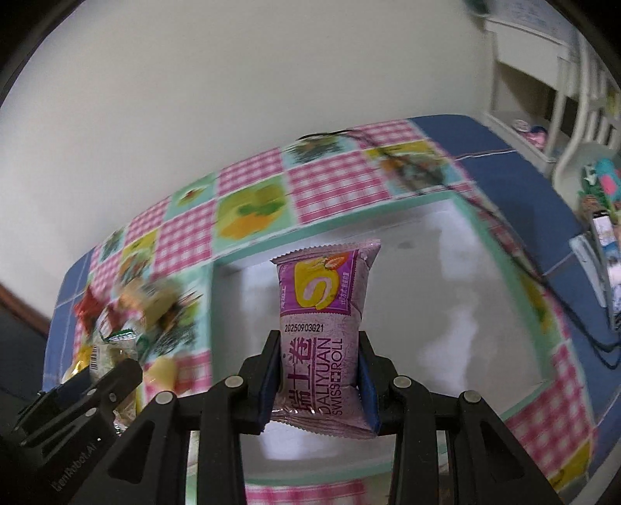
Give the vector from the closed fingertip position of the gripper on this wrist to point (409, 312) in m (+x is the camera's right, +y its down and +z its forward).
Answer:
(0.084, -0.001, 0.073)

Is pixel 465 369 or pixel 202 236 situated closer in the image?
pixel 465 369

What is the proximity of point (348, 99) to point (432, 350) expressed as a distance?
0.423 metres

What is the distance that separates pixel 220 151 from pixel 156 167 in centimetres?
13.8

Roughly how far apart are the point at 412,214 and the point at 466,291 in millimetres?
104

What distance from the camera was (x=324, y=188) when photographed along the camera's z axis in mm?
306

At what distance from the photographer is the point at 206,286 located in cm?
27.5

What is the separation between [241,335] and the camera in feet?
0.748

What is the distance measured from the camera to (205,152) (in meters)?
0.372

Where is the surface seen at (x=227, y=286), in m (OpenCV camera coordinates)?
(-0.100, 0.014, 0.261)

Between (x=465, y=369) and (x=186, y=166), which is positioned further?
(x=186, y=166)

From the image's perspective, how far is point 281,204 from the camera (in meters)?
0.308

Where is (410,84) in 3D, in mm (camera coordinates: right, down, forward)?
(187, -373, 332)

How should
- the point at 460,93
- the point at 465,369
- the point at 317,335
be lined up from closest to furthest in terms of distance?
1. the point at 317,335
2. the point at 465,369
3. the point at 460,93

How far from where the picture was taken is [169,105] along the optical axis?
0.282 m

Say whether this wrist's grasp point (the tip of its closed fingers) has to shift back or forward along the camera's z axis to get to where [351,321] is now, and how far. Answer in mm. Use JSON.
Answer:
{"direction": "back", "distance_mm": 30}

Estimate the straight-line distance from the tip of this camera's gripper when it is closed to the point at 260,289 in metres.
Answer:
0.136

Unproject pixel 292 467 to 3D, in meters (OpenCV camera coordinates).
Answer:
(-0.019, 0.165, 0.153)

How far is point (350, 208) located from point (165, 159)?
0.369 metres

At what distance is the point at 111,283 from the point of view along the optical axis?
33.3cm

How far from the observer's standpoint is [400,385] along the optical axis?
0.071 metres

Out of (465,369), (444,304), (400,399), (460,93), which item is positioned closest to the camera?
(400,399)

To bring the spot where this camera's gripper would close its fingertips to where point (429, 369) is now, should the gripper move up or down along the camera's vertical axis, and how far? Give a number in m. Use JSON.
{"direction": "down", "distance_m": 0.044}

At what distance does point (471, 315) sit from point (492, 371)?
2.27 inches

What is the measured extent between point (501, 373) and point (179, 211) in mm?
504

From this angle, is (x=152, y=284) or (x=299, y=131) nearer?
(x=152, y=284)

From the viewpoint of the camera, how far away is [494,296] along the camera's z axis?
18.6cm
